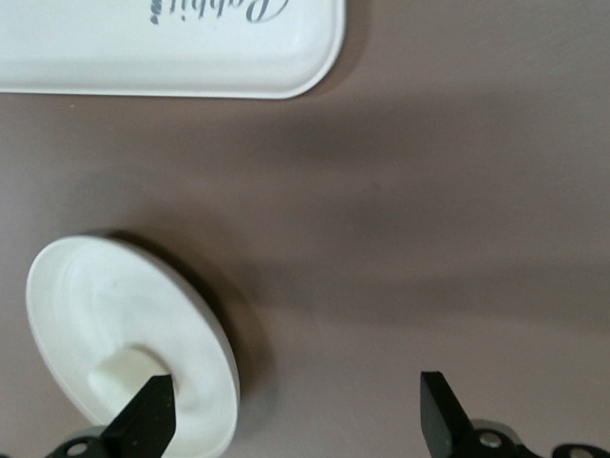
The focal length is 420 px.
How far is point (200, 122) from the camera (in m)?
0.236
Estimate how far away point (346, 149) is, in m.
0.210
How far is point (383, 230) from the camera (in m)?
0.217
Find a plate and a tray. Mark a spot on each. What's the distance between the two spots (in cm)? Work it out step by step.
Plate: at (86, 302), depth ≈ 31.1 cm
Tray: at (162, 32), depth ≈ 21.9 cm
Gap in the image plane ≈ 18.4 cm
Depth gap = 31.1 - 21.9 = 9.2 cm
Straight-line distance = √(gap in the image plane² + depth gap²) = √(18.4² + 9.2²) = 20.6 cm
